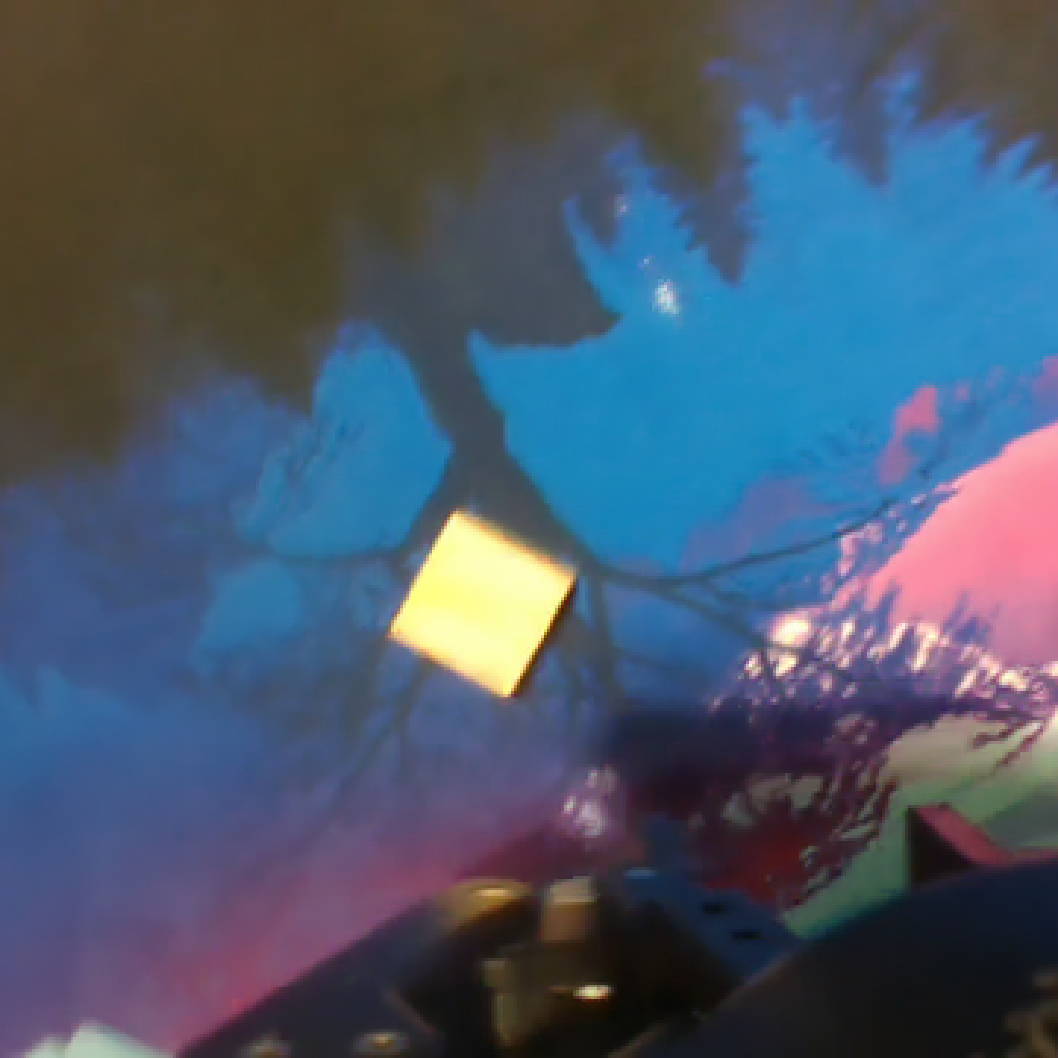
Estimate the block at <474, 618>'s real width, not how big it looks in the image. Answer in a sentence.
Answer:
To fit around the block at <474, 618>, the fingers should spread 30 millimetres.
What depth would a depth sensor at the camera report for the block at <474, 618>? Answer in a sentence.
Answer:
The z-distance from the camera to the block at <474, 618> is 286 millimetres.
